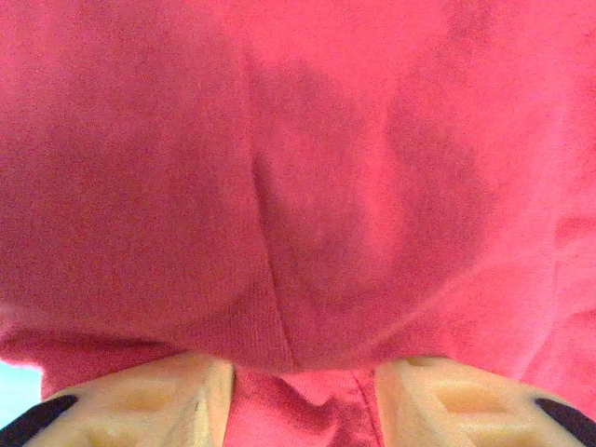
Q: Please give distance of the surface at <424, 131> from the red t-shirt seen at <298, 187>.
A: 1.1 inches
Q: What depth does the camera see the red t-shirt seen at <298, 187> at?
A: 2.8 inches
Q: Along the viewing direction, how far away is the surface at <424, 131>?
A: 3.0 inches
